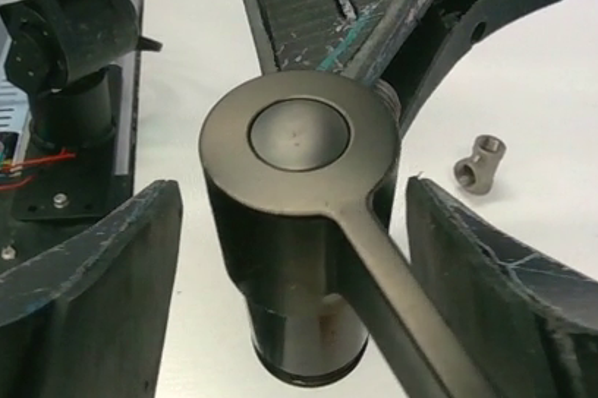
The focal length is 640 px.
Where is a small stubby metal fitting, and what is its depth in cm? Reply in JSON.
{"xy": [477, 167], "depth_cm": 50.8}
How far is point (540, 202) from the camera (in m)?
0.529
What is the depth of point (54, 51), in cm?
43.3
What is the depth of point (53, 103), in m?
0.476
